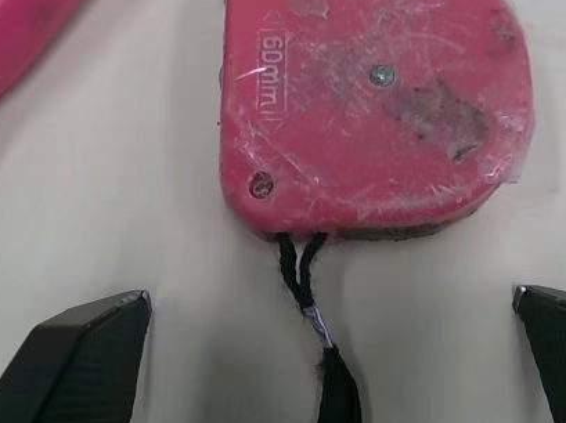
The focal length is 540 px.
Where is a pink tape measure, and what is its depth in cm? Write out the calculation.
Position in the image: (367, 96)
Edge pixels: (222, 92), (532, 92)
Apparent span = 532 - 222 = 310 px
True span ≈ 5.3 cm
Distance = focal length * true span / apparent span = 540 * 5.3 / 310 = 9.2 cm
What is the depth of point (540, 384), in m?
0.098
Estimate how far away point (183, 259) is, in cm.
10.3
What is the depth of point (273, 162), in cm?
8.9
